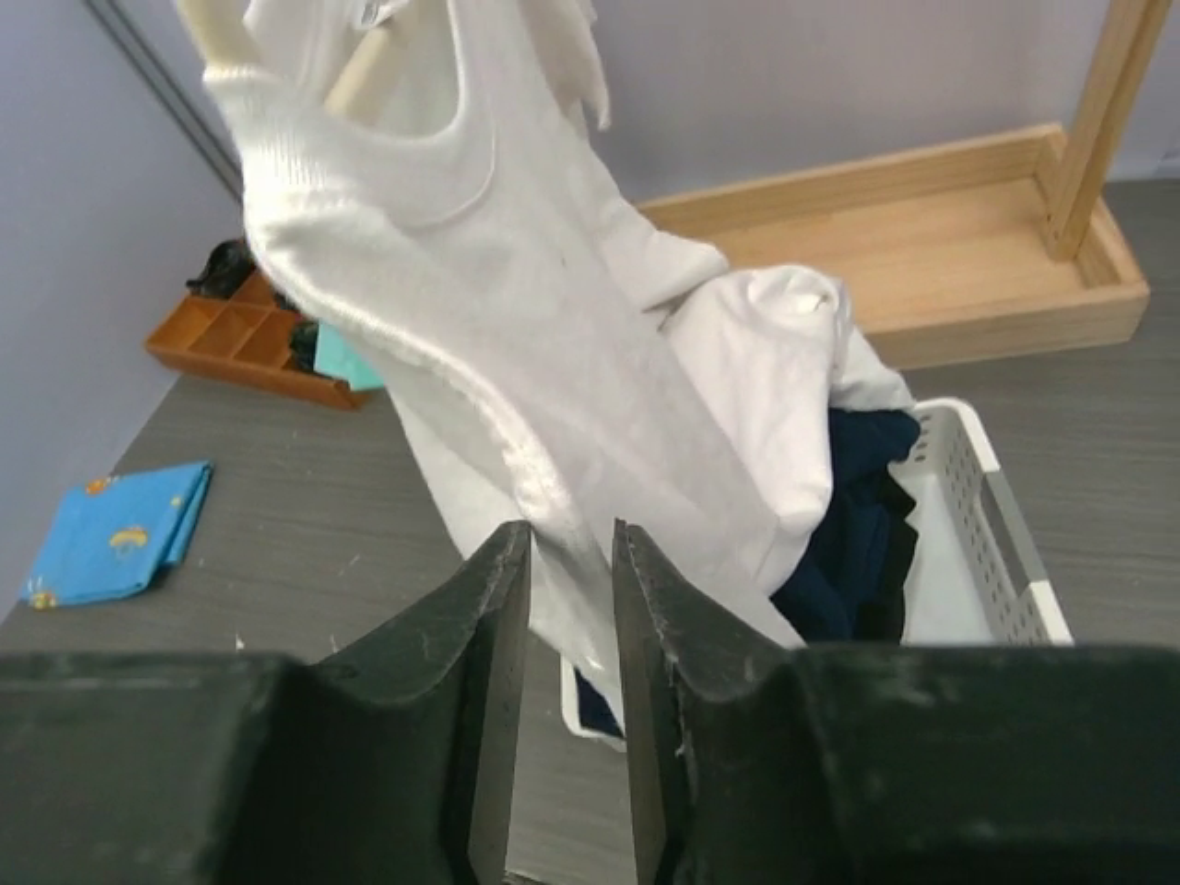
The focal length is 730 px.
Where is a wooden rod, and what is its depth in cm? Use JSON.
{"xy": [1075, 194], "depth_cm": 58.8}
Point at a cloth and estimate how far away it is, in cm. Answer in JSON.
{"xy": [120, 526], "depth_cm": 77.9}
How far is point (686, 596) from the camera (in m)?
0.100
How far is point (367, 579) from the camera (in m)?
0.664
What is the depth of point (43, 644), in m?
0.734
